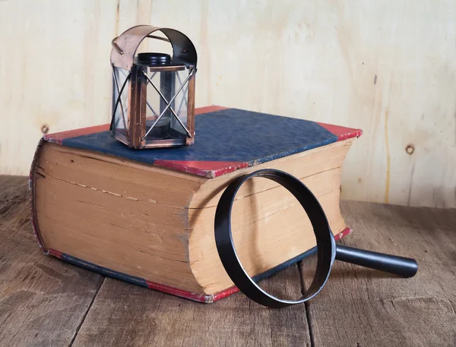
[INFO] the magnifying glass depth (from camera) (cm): 64
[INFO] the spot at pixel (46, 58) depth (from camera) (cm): 86
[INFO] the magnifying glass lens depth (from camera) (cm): 66
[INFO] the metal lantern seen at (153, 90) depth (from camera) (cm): 63
